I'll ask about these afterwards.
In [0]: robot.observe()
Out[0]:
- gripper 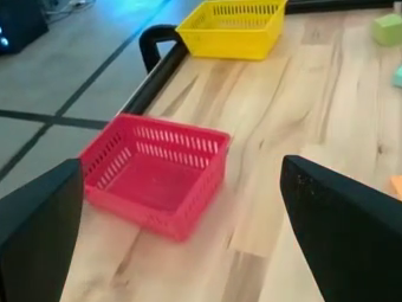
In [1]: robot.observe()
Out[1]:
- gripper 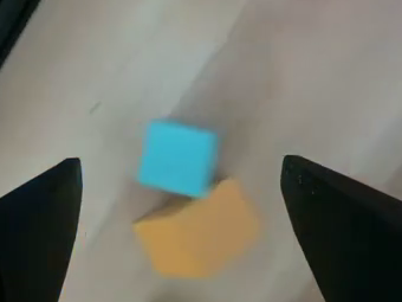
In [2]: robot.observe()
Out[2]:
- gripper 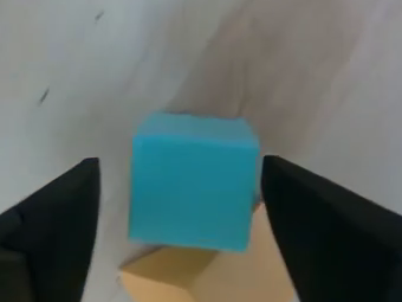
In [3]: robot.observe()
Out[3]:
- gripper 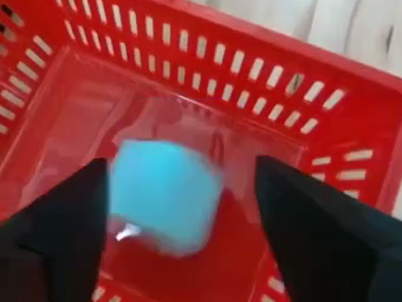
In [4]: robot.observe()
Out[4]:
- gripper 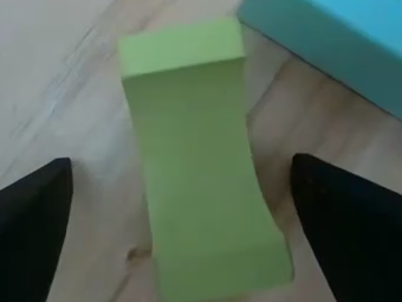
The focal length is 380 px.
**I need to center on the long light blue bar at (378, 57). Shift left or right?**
I'd say right.

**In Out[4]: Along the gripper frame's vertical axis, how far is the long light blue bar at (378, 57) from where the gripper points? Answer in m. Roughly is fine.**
You need 0.04 m up.

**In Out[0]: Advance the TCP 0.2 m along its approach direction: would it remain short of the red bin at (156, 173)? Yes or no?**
Yes.

